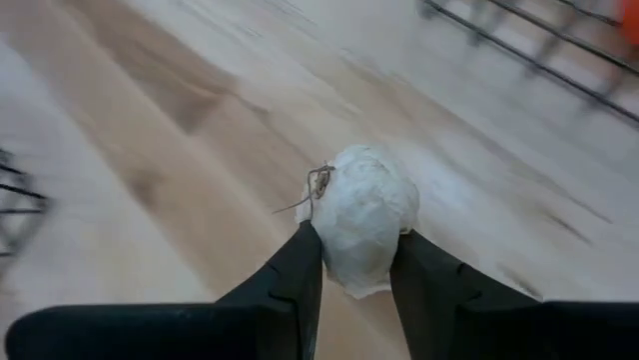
40 centimeters — is the spot at pixel <235, 146> closer than that to the camera? Answer yes or no.
yes
30 centimeters — is the spot at pixel <167, 158> closer than that to the camera? Answer yes or no.
yes
30 centimeters — is the spot at pixel <509, 167> closer than that to the camera? Answer yes or no.
yes
21 centimeters — is the spot at pixel <467, 219> closer than that to the camera? Answer yes or no.
yes
30 centimeters — is the spot at pixel <485, 50> closer than that to the camera? Answer yes or no.
yes
10 centimeters — is the spot at pixel <48, 167> closer than that to the camera? Answer yes or no.
no
